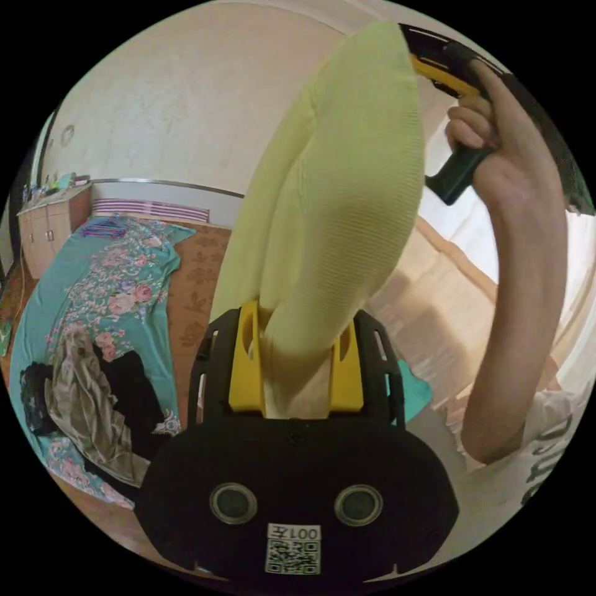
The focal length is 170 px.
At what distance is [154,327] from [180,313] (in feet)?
0.566

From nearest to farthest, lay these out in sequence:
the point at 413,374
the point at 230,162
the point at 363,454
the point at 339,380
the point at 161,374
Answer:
the point at 363,454 → the point at 339,380 → the point at 161,374 → the point at 413,374 → the point at 230,162

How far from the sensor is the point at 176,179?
1150 mm

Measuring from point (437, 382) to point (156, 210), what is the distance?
8.675 ft

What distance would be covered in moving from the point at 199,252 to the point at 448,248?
1815 mm

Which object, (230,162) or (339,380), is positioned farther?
(230,162)

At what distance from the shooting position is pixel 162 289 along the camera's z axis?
84.5 centimetres

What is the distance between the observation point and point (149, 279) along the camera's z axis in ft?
2.692

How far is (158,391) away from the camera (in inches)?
19.76

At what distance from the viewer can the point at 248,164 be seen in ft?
4.506

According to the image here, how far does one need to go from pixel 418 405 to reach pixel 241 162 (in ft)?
7.804

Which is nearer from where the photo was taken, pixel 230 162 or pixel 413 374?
pixel 413 374

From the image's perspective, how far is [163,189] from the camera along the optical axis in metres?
1.143

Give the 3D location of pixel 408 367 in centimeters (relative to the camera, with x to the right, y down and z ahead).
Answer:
(63.9, 38.9, 89.6)

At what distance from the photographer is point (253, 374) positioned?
7.1 cm

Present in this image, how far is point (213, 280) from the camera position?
1122 millimetres

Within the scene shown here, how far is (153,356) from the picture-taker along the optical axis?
57.9cm

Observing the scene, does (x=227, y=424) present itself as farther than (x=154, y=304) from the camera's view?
No

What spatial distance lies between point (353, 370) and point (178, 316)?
100.6 centimetres

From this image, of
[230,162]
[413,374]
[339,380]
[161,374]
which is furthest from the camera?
[230,162]

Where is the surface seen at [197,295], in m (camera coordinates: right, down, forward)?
(-0.645, -0.048, 0.971)

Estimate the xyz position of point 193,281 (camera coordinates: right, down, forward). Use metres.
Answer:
(-0.720, -0.142, 1.027)

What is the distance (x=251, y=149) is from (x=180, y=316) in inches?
63.78
